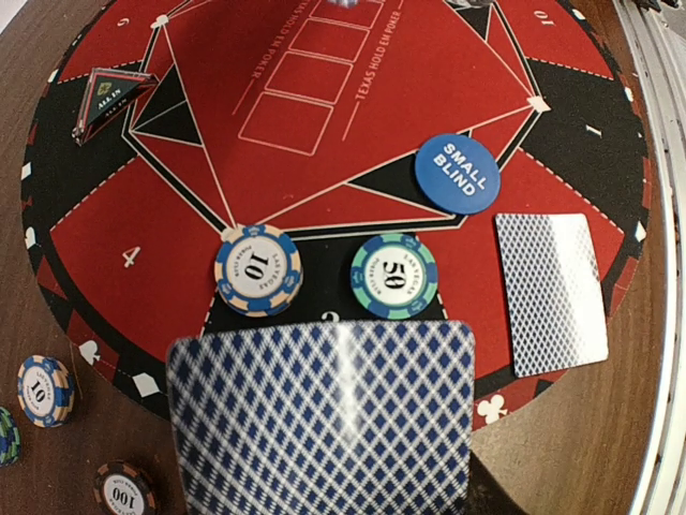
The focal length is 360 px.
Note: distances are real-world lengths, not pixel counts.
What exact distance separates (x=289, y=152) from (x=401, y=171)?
60 mm

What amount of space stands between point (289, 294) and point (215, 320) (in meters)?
0.042

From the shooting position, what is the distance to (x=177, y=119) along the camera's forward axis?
0.190 meters

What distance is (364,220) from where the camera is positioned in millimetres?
178

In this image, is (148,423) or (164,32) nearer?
(148,423)

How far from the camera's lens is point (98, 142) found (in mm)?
186

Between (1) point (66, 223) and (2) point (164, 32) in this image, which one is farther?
(2) point (164, 32)

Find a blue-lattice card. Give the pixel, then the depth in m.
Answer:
(322, 423), 0.055 m

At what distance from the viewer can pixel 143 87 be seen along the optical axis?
0.192 metres

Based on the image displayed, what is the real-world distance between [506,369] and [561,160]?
5.15 inches

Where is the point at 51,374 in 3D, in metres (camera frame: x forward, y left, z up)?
(0.140, 0.160, -0.057)

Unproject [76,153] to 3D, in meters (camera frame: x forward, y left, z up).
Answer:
(0.185, 0.185, 0.076)

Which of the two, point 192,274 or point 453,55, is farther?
point 453,55

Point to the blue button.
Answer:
(457, 172)

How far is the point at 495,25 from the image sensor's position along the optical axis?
8.57 inches

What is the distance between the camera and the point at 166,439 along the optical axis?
0.152 m

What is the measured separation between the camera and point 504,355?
16.4 centimetres

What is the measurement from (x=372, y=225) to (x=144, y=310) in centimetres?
12.6

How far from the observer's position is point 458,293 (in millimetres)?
171
